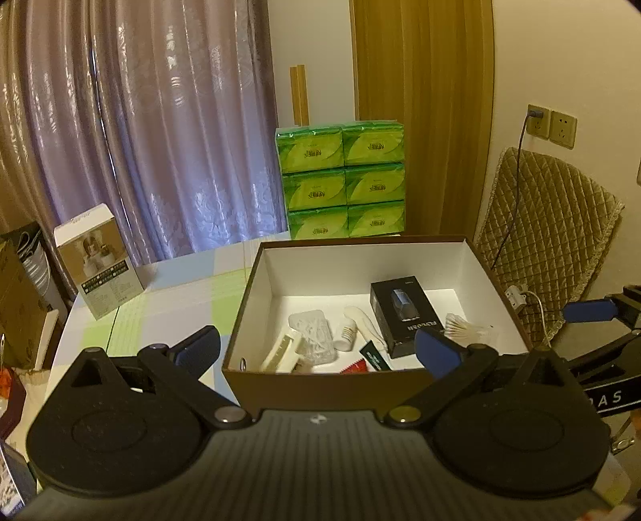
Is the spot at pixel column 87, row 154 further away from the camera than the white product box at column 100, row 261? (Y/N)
Y
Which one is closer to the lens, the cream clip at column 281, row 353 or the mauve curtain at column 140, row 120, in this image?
cream clip
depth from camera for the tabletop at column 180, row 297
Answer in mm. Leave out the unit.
539
